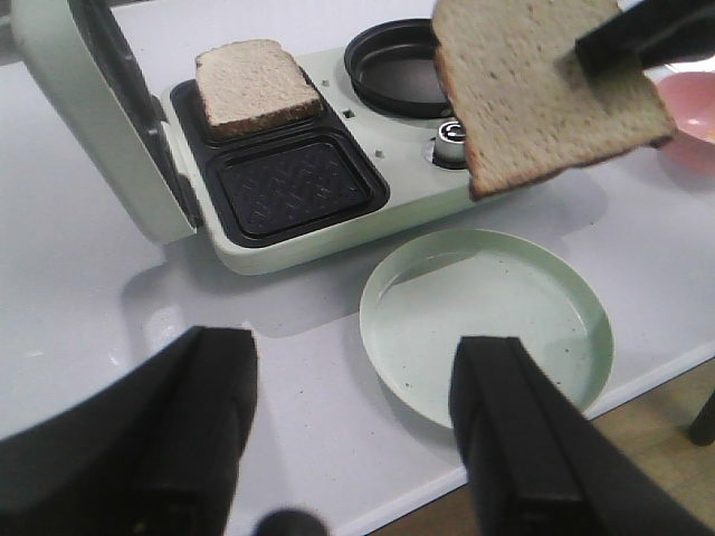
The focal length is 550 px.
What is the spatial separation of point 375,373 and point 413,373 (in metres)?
0.03

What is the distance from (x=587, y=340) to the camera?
0.42m

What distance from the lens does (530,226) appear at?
507 mm

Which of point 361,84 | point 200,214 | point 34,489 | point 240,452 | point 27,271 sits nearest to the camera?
point 34,489

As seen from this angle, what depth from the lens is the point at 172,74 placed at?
2.246 ft

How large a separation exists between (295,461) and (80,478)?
0.32 meters

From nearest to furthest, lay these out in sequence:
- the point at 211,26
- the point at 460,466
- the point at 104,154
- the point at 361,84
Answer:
the point at 104,154
the point at 460,466
the point at 361,84
the point at 211,26

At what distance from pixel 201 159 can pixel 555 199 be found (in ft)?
1.09

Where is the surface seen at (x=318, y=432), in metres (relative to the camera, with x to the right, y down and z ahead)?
(-0.027, 0.129, 0.372)

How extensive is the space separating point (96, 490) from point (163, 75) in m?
0.69

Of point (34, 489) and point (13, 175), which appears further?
point (13, 175)

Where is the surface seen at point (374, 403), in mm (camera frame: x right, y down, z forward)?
(12, 113, 386)

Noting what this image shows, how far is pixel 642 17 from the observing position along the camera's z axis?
26.3 centimetres

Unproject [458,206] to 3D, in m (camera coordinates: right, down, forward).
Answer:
(0.087, -0.032, 0.473)

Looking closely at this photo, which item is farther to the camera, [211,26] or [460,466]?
[211,26]

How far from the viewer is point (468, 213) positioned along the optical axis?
515 millimetres

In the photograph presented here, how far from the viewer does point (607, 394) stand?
391 mm

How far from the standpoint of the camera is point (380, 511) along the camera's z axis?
13.38 inches

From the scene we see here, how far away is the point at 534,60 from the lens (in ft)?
0.95

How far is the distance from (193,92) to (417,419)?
0.39 meters

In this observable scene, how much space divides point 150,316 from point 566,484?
41.2 centimetres

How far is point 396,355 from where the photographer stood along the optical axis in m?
0.41
